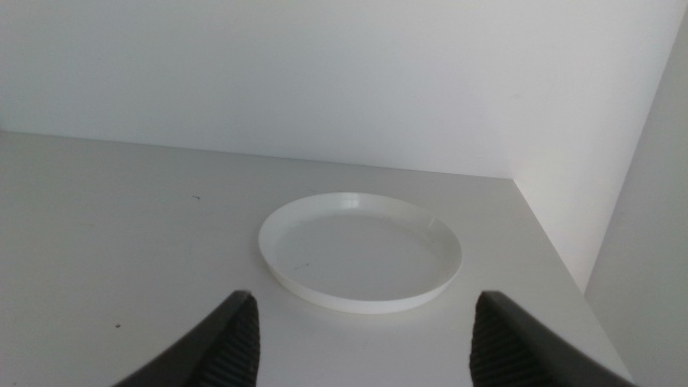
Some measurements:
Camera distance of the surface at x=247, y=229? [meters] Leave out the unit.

0.485

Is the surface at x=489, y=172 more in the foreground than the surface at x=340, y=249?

No.

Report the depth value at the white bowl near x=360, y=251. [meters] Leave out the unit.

0.459

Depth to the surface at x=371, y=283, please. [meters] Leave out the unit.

0.415

